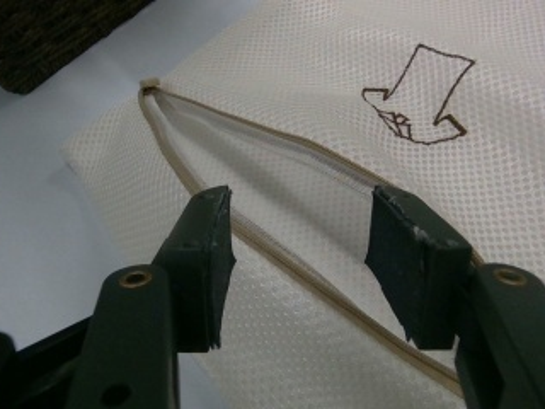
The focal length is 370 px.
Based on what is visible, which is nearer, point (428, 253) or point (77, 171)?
point (428, 253)

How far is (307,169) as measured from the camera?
179 millimetres

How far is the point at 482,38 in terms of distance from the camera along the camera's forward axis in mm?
216

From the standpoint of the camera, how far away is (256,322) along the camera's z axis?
5.84 inches

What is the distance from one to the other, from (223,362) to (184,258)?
9.7 cm

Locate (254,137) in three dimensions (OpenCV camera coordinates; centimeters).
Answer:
(-0.9, -3.3, 18.4)

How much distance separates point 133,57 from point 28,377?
0.880 feet

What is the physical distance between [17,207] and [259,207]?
0.158 m

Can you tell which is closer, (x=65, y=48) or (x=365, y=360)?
(x=365, y=360)

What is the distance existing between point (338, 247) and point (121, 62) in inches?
8.74

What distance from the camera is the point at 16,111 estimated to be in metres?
0.280

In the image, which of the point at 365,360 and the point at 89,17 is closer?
the point at 365,360

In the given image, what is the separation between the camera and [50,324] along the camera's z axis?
190mm

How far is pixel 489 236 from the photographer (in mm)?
162

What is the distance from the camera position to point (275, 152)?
184mm

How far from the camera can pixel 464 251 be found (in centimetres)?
7.2

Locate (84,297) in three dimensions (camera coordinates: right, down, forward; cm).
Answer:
(-9.7, 4.8, 19.3)
